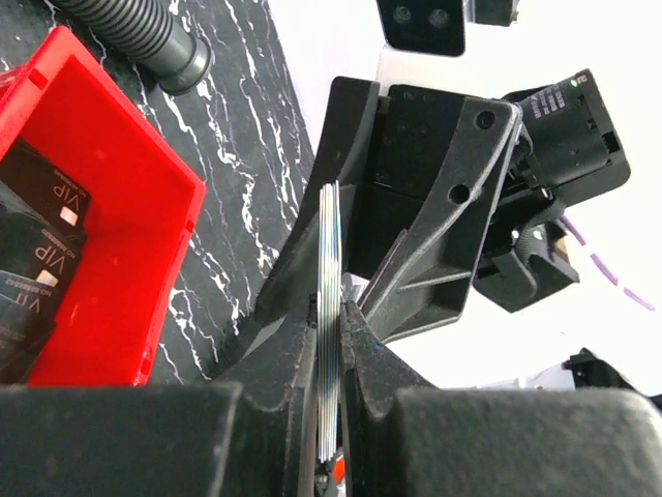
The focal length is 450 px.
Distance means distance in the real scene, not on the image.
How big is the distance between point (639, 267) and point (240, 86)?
2.146 ft

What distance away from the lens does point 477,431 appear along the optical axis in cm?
3.1

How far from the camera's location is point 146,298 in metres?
0.25

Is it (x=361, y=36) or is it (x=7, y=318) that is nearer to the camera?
(x=7, y=318)

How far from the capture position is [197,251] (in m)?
0.41

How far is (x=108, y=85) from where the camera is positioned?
225 mm

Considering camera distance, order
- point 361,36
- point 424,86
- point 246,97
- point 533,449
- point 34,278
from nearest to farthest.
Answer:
point 533,449 → point 424,86 → point 34,278 → point 246,97 → point 361,36

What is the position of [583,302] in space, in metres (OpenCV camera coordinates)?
(0.188, 0.040, 0.328)

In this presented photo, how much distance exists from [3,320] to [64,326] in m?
0.03

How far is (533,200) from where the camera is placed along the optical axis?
0.941ft

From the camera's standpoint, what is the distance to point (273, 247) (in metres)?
0.54

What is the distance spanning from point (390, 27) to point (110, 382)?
0.723 ft

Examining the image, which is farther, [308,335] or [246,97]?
[246,97]

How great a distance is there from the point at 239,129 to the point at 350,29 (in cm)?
24.8

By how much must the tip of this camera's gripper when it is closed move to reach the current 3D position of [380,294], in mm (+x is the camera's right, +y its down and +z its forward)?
(19, -2, 17)

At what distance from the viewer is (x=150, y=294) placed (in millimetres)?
248

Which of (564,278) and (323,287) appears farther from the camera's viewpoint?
(564,278)

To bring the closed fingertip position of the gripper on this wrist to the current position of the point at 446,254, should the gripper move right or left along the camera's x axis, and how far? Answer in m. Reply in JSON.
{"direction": "right", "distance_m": 0.054}

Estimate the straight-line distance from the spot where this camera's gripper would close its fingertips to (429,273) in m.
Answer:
0.06

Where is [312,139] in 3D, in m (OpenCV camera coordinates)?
(-0.028, -0.172, 0.707)

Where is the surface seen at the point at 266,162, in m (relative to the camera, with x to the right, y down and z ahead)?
(-0.079, -0.106, 0.551)

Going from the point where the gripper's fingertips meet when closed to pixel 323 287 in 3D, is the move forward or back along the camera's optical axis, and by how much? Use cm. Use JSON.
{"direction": "back", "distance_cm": 2.2}

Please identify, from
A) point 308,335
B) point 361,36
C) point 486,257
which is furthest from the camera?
point 361,36

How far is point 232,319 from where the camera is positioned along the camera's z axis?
0.45 meters

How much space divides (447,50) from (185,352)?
0.30 meters

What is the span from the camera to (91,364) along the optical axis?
235 mm

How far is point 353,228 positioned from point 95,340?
0.15m
